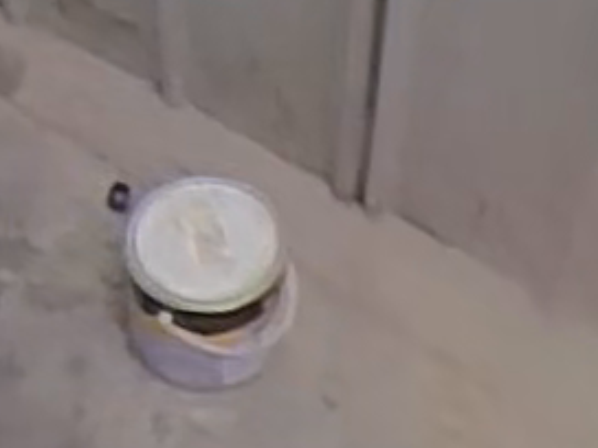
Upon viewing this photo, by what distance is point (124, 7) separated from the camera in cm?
182.8

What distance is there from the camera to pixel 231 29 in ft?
5.690

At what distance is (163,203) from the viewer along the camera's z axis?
1622mm

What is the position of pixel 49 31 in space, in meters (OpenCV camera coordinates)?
(-0.302, -0.232, 1.944)

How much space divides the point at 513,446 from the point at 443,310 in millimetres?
180

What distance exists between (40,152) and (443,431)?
609 millimetres

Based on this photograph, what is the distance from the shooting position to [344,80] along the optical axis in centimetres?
170.2

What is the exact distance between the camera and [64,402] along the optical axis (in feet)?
5.465

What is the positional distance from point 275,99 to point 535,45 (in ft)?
1.199

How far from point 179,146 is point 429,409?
43.4 cm

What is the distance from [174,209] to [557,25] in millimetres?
422

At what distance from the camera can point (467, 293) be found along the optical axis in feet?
5.715

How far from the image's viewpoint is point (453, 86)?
5.283ft

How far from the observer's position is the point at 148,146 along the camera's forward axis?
1876mm

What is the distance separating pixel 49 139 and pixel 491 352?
615mm

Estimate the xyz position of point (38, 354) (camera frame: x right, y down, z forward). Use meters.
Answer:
(-0.282, 0.142, 1.726)

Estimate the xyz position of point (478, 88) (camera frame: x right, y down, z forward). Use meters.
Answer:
(0.179, -0.135, 1.598)

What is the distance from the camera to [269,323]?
1606 millimetres
